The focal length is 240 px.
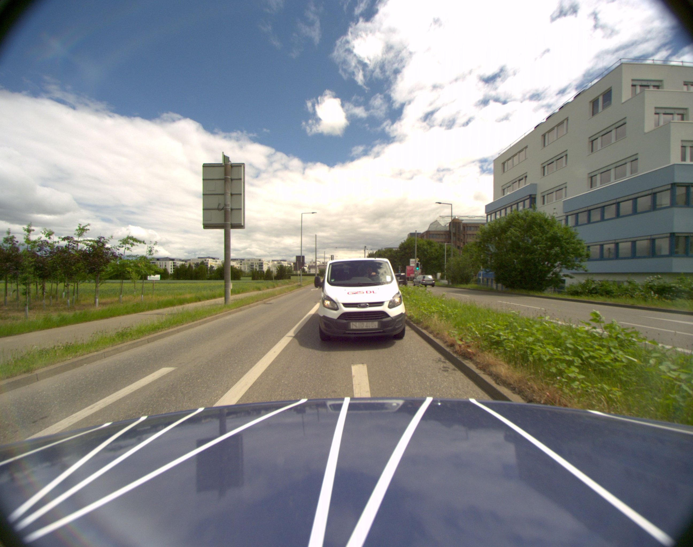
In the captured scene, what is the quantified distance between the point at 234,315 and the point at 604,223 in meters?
31.9

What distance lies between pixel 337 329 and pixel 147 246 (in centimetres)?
2141

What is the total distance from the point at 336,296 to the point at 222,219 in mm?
10391

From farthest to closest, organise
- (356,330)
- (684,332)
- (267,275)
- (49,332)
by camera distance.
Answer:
(267,275) → (49,332) → (684,332) → (356,330)

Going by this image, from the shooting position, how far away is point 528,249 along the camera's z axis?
16.2 meters

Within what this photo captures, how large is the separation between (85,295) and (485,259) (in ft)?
128

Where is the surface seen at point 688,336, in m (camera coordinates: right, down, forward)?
(8.50, 1.51, 6.08)

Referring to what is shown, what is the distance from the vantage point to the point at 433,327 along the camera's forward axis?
5.98m

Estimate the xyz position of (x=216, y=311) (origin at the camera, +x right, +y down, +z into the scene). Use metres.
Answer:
(-5.70, 1.53, 10.56)

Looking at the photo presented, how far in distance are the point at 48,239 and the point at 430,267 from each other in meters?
71.8

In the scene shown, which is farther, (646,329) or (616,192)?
(616,192)

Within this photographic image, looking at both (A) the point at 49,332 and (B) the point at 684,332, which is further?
(A) the point at 49,332

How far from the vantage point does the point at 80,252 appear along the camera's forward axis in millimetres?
19585

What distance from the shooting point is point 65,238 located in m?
18.4

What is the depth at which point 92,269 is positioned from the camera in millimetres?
15770

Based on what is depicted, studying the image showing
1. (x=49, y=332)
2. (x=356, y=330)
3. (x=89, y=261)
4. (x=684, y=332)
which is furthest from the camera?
(x=89, y=261)

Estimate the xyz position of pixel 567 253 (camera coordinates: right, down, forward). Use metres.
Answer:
(13.46, -1.37, 14.94)

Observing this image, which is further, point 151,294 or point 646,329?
point 151,294

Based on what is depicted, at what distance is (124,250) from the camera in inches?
751

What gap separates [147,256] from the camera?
19136mm

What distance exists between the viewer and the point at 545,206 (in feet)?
100

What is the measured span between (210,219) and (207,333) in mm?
7740

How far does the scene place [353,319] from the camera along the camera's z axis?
15.5 ft
